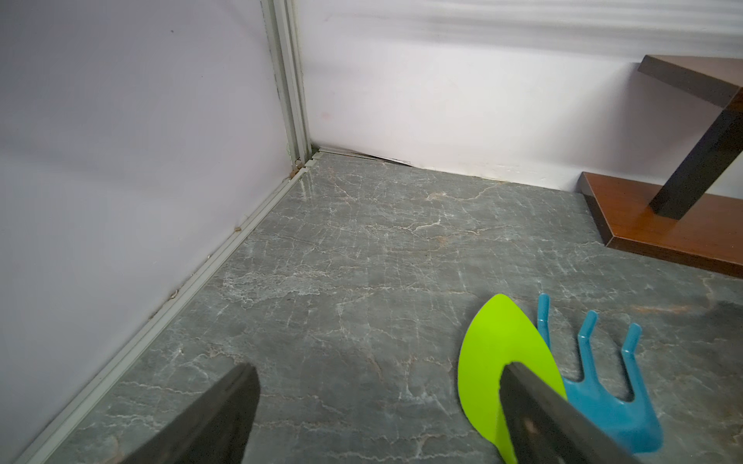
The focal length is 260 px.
the move, not forward, that aims the claw at the blue rake at (628, 421)?
(A) left: 17.1 centimetres and down: 10.0 centimetres
(B) right: 17.1 centimetres and up: 10.0 centimetres
(C) right: 17.1 centimetres and down: 10.0 centimetres
(D) left: 17.1 centimetres and up: 10.0 centimetres
-> C
What's the approach distance from the fingertips to the blue rake at (628, 421)?
(A) 3.9 centimetres
(B) 2.1 centimetres
-> A
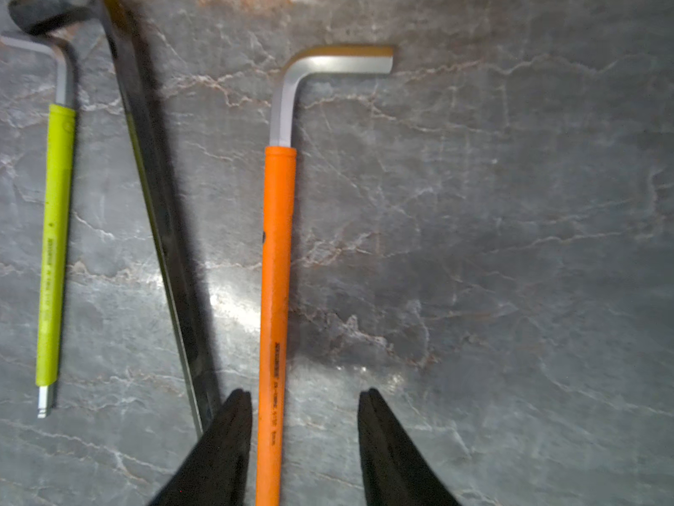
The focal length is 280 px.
the move, not forward, that aims the claw at the orange-sleeved hex key at (326, 58)?
(A) right: 0.8 centimetres and down: 9.8 centimetres
(B) right: 0.8 centimetres and up: 9.8 centimetres
-> B
What's the approach distance from the fingertips to the orange-sleeved hex key at (326, 58)?
(A) 10.4 centimetres
(B) 2.3 centimetres
(C) 4.9 centimetres
-> C
